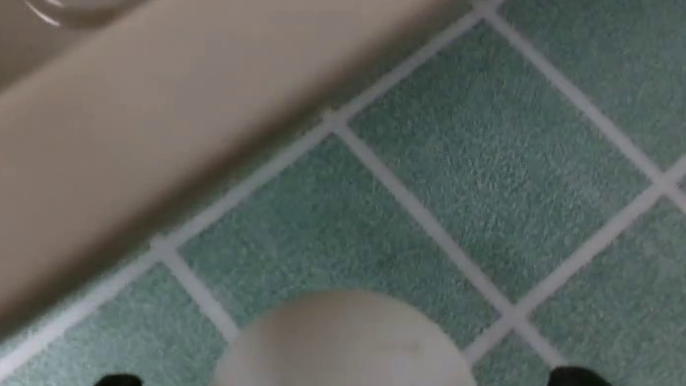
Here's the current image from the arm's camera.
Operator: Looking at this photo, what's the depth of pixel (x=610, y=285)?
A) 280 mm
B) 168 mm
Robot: B)
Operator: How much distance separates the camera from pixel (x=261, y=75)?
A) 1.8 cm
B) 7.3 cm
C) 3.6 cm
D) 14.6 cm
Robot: B)
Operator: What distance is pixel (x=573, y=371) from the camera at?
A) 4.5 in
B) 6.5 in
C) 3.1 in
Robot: A)
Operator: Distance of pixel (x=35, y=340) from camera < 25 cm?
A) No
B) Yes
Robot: B)
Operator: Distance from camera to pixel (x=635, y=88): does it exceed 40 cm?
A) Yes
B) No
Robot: B)
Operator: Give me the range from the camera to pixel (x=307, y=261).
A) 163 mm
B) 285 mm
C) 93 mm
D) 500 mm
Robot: A)
